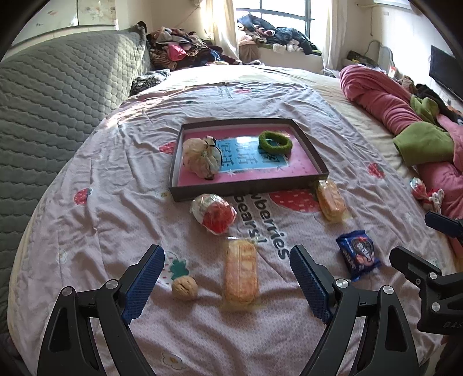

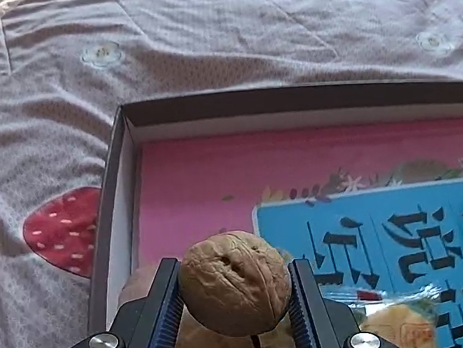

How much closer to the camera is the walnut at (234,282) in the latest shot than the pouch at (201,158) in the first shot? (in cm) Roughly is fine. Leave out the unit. 24
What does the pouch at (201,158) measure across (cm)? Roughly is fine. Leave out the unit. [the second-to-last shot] 8
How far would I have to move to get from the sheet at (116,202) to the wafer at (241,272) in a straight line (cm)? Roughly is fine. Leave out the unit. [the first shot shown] 28
